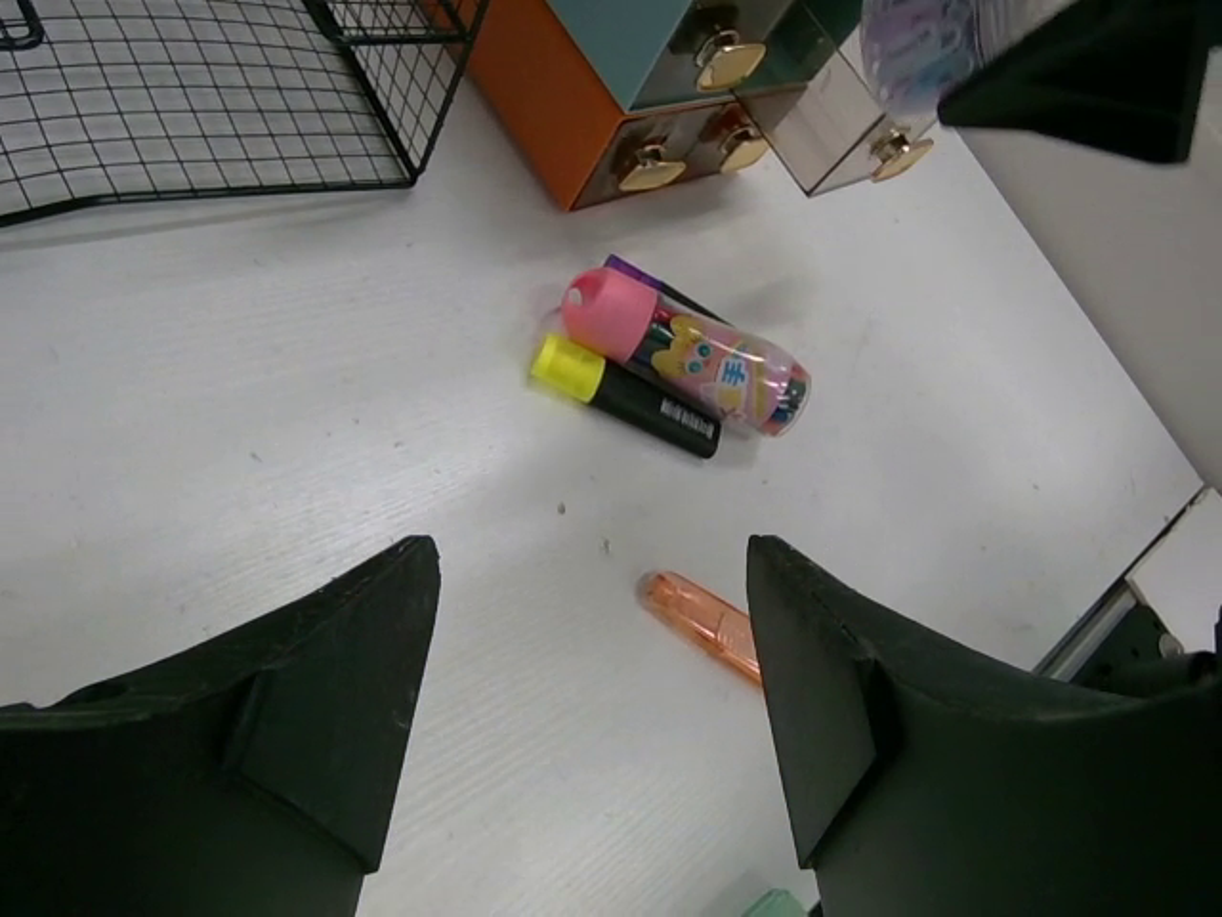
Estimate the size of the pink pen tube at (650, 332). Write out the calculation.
Actual size ≈ 13.4 cm
Opposite edges: (566, 290), (802, 408)
Size in pixels = sqrt((802 - 566)^2 + (408 - 290)^2) = 264 px
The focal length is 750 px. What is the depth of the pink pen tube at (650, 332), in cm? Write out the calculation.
Distance = focal length * actual size / size in pixels = 750 * 13.4 / 264 = 38.1 cm
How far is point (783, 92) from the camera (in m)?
0.376
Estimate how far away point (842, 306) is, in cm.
50.6
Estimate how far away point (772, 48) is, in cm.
36.7
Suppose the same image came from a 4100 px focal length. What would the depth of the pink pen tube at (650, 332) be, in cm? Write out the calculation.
Distance = focal length * actual size / size in pixels = 4100 * 13.4 / 264 = 208.1 cm
